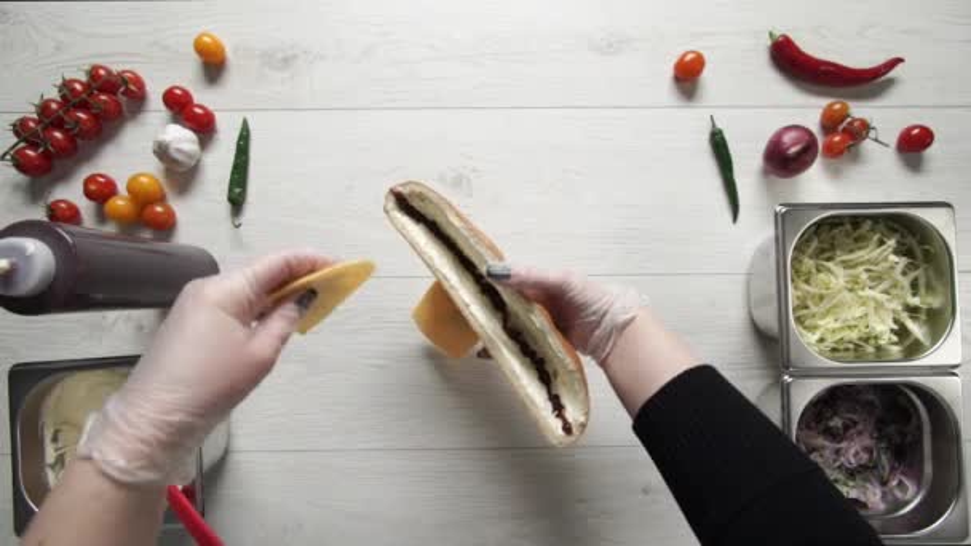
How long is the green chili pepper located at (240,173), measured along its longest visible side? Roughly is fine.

Roughly 105 mm.

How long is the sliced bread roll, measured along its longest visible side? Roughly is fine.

Roughly 252 mm.

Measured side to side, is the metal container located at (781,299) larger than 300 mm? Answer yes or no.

No

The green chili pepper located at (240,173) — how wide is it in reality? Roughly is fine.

17 mm, roughly.

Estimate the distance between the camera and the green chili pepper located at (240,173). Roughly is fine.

The green chili pepper located at (240,173) sits about 664 mm away.

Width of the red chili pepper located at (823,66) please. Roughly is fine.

Around 25 mm across.

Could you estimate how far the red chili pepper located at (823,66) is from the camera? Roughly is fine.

About 678 mm.

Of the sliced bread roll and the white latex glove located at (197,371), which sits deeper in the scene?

The sliced bread roll lies farther out.

